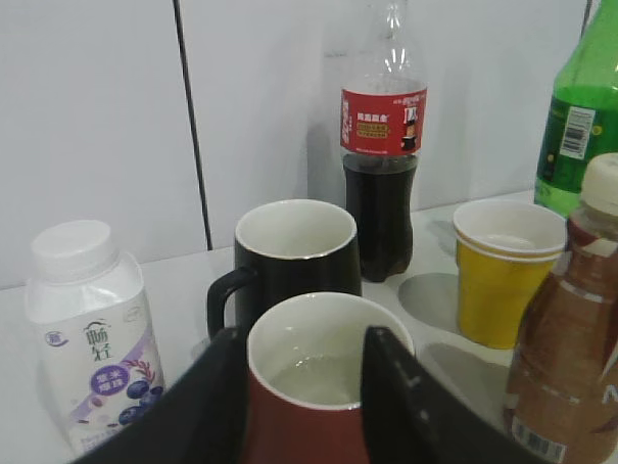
<question>I want to point straight at the cup at (316, 449). In my camera view, up or down? Format: JSON</question>
<answer>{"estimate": "down"}</answer>
<question>Robot, how far forward along the approach axis is the cup at (316, 449) from your fingertips? (in m) Format: JSON</question>
<answer>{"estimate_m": 0.052}</answer>
<question>How far left or right of the fingertips is the cup at (316, 449)? (in m) Format: JSON Positive means right.</question>
<answer>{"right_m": 0.006}</answer>
